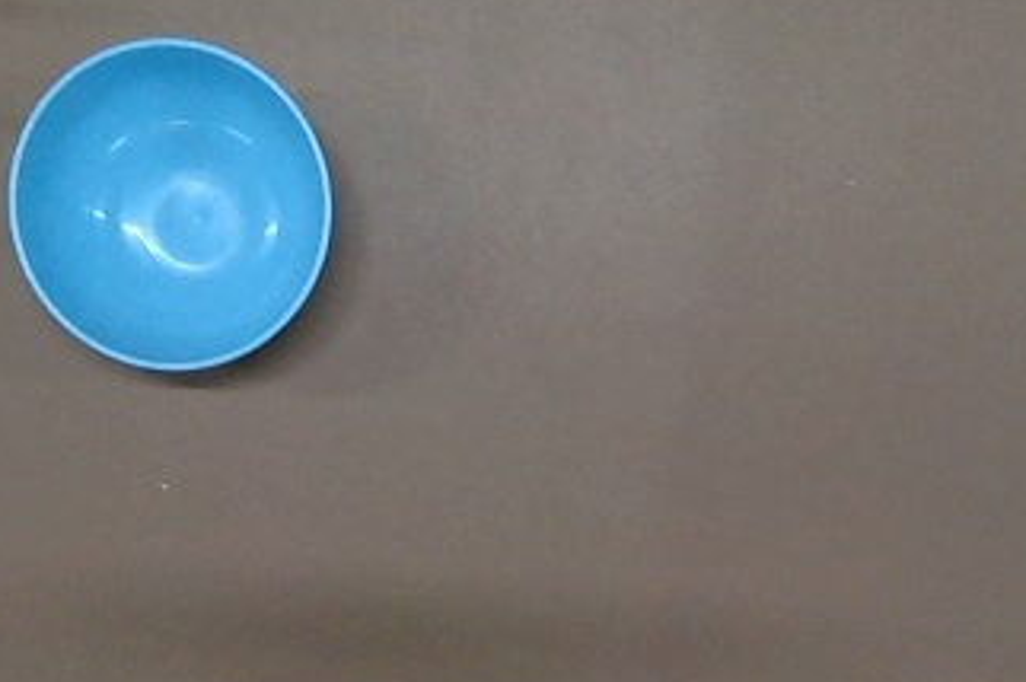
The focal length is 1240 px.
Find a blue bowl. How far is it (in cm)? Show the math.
Location: (170, 180)
Edges: (170, 39), (170, 371)
Span in pixels = 371 - 39 = 332 px
Real span ≈ 13.6 cm
Distance from the camera = focal length · real span / span in pixels = 1240 · 13.6 / 332 = 50.8 cm
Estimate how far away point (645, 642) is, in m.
0.59
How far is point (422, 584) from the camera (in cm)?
58.7
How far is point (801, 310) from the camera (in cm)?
56.5
